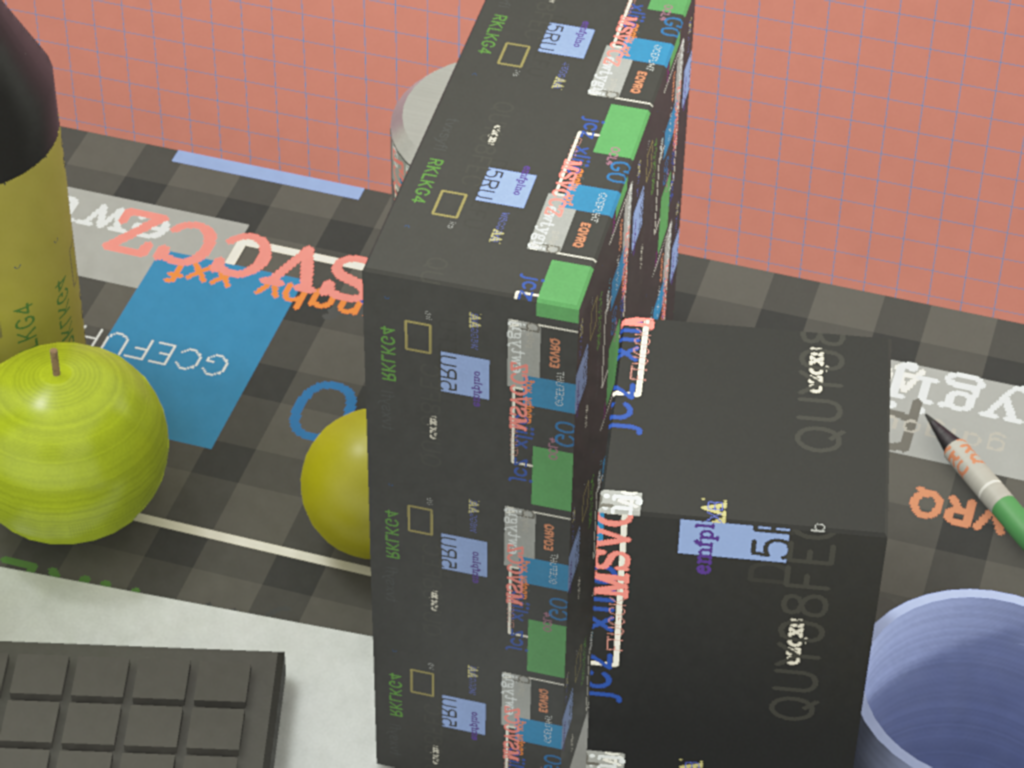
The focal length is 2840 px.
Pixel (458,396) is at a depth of 76 centimeters.
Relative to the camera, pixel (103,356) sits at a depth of 93 centimeters.
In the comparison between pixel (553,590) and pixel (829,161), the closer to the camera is pixel (553,590).
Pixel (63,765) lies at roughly 85 centimeters from the camera.
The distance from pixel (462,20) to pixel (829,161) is 17 centimeters.
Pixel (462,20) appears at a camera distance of 125 centimeters.
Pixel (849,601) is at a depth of 69 centimeters.
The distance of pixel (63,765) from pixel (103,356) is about 14 centimeters.
